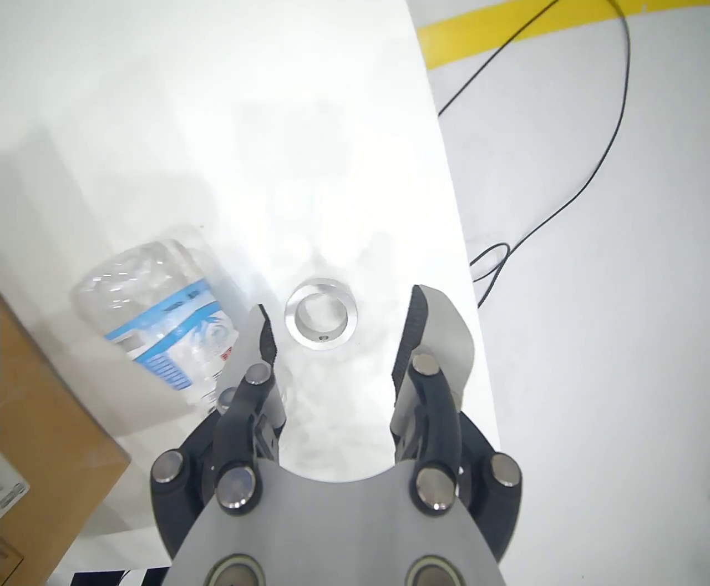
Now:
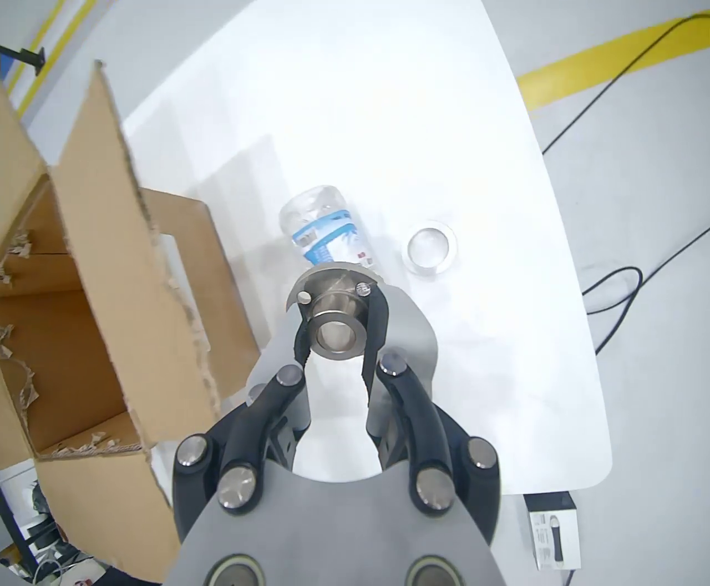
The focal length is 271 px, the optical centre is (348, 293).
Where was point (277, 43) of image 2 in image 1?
out of view
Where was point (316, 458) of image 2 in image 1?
hidden
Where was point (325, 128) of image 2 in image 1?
[142, 124]
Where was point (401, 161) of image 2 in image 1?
[275, 188]
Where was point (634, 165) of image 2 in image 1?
[512, 140]
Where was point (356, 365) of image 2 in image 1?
hidden
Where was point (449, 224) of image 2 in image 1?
[347, 277]
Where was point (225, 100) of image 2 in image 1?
out of view
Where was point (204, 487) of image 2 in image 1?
on the gripper
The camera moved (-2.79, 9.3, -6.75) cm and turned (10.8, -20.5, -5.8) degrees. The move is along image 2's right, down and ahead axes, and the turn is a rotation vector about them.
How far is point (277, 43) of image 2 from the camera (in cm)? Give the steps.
In image 1: out of view, so can't triangulate
Depth ≈ 27.8 cm
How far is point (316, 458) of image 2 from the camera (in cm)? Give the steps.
In image 1: hidden, so can't triangulate
Depth ≈ 35.0 cm
